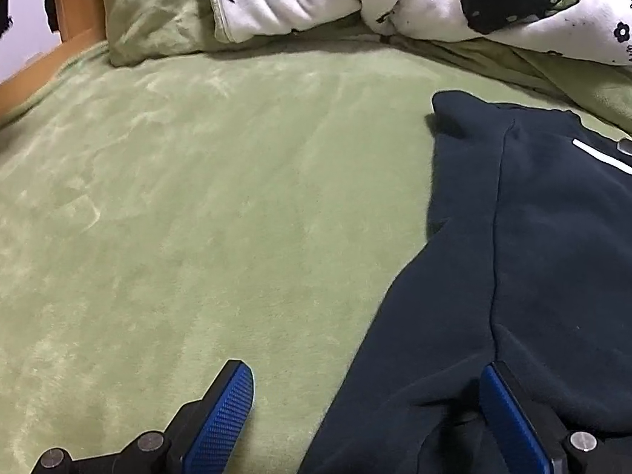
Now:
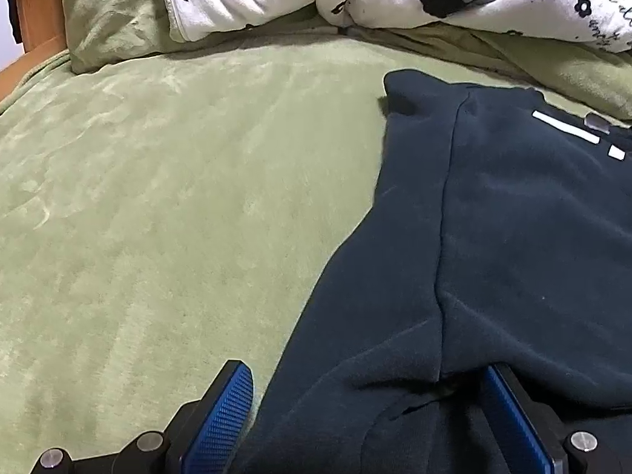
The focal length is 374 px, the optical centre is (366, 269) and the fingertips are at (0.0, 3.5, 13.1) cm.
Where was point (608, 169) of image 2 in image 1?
out of view
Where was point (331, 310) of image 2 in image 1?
[391, 333]
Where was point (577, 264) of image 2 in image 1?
[610, 296]
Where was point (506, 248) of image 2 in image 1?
[548, 281]
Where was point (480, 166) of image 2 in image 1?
[526, 198]
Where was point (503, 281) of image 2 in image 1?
[544, 312]
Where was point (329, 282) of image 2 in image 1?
[389, 308]
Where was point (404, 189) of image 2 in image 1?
[457, 220]
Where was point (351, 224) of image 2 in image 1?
[408, 252]
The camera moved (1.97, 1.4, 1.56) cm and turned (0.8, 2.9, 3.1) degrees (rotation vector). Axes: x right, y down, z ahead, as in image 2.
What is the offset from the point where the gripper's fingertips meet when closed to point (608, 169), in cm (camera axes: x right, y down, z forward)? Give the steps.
Same point in image 1: out of view, so can't triangulate
Estimated depth ≈ 21.7 cm
Right of the camera ≈ 17.1 cm
Down from the camera ≈ -7.1 cm
From the fingertips = (right, down, depth) − fingertips = (17.1, -7.1, 21.7) − (0.0, 3.5, 13.1) = (17.1, -10.6, 8.6) cm
Would the fingertips close on that exact spot? no
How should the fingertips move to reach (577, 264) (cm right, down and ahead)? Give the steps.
Same point in image 1: (610, 296)
Lens distortion: too large to triangulate
Estimated depth ≈ 16.9 cm
Right of the camera ≈ 10.8 cm
Down from the camera ≈ -0.3 cm
From the fingertips = (right, down, depth) − fingertips = (10.8, -0.3, 16.9) − (0.0, 3.5, 13.1) = (10.8, -3.8, 3.8) cm
Would the fingertips close on that exact spot? no
